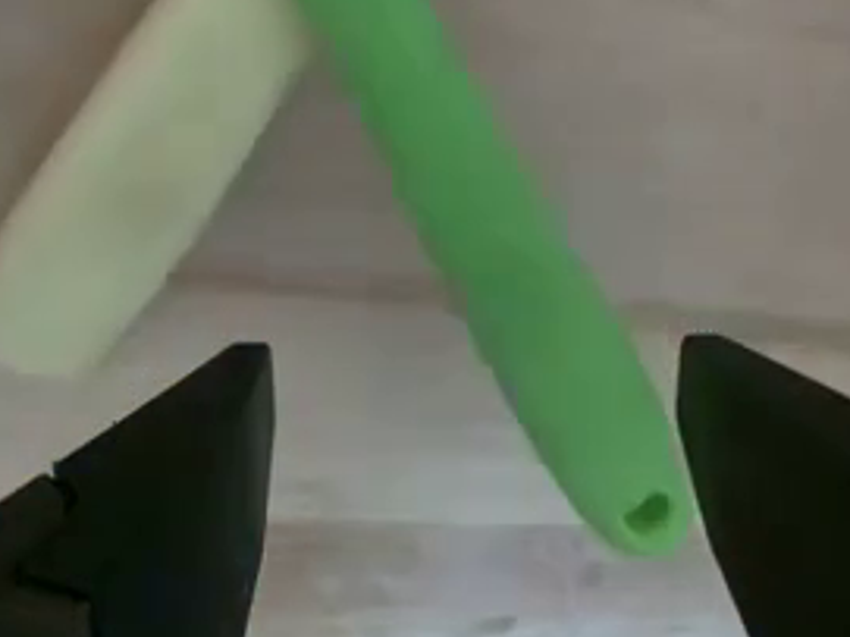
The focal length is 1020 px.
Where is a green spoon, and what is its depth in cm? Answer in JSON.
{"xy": [550, 340], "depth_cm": 11.9}
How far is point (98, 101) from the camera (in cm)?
11.5
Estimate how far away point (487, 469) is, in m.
0.170
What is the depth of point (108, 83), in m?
0.115
